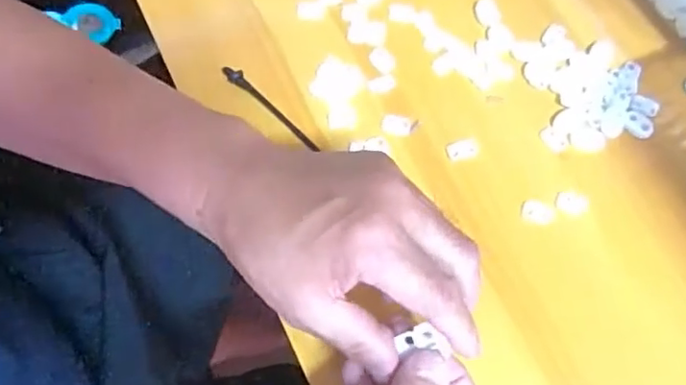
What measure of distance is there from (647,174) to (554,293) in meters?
0.105

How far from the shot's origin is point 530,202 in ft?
1.243

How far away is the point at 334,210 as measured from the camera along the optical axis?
0.257 m

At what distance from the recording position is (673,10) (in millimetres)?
406

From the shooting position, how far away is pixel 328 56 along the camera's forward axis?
425 mm

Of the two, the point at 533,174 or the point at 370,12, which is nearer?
the point at 533,174

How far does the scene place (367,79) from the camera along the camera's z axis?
417 millimetres

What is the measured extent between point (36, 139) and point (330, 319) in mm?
180

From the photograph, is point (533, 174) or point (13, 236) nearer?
point (533, 174)

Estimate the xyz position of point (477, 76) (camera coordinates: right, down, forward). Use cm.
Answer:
(9.6, -8.3, 41.9)

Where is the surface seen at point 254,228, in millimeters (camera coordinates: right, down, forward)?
(-38, 16, 265)

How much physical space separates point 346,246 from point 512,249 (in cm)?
16.1

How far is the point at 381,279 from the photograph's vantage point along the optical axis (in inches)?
10.03

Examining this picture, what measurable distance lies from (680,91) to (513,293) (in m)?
0.201

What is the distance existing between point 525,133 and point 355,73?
12.4 cm

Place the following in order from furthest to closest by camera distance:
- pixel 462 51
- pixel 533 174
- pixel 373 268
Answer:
pixel 462 51
pixel 533 174
pixel 373 268

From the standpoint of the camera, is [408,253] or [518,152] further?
[518,152]

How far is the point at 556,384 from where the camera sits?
35.2 centimetres

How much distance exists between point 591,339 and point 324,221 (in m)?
0.199

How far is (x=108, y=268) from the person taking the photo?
433 mm

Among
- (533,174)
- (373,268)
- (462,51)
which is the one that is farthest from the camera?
(462,51)

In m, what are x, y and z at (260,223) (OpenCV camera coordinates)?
(-0.035, 0.013, 0.265)

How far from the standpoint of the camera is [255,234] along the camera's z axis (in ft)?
0.872
